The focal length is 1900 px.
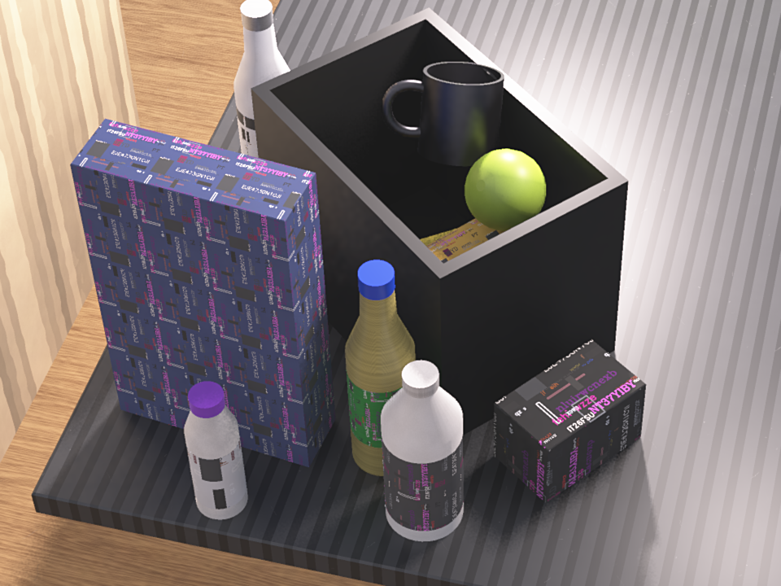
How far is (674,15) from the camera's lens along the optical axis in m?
2.153

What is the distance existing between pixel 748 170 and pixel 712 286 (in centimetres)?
17.4

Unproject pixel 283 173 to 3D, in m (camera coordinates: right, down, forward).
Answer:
(-0.086, -0.096, 1.533)

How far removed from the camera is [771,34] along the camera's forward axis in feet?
6.968

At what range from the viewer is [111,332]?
1692 millimetres

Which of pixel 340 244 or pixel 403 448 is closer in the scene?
pixel 403 448

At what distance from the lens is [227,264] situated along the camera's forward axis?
1561mm

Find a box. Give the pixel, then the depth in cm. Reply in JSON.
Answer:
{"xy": [209, 283], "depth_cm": 158.8}

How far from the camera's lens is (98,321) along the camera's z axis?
2.693 meters

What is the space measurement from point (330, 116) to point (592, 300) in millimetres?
309

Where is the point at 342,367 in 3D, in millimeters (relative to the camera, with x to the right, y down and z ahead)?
(-45, 70, 1802)

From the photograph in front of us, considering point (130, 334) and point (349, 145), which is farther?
point (349, 145)

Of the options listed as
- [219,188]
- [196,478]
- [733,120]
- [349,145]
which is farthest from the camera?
[733,120]

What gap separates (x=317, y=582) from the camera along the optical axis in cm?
237.4

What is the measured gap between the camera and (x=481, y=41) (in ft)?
6.994

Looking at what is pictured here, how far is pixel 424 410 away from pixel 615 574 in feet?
0.756

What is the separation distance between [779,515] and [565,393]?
8.49 inches

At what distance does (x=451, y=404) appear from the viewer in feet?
5.188
